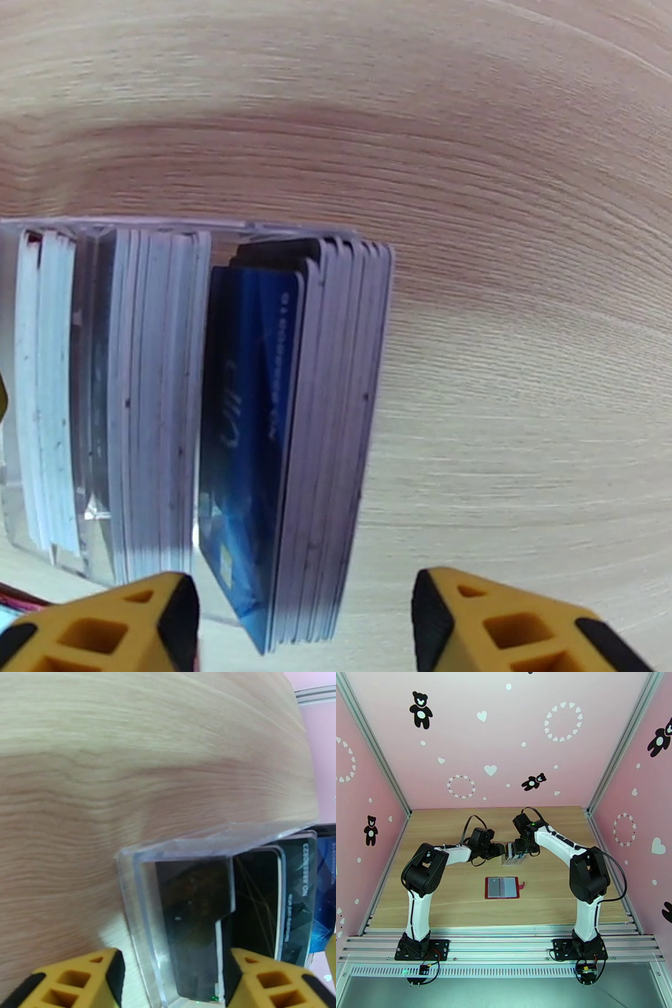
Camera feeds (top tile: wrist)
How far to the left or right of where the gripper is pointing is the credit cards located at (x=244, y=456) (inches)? 0.5 in to the left
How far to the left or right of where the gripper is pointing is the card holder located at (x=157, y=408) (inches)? 1.3 in to the left
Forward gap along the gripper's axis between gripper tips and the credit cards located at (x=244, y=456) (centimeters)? about 2.0 cm
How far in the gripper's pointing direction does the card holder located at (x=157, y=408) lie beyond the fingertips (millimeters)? about 23 mm
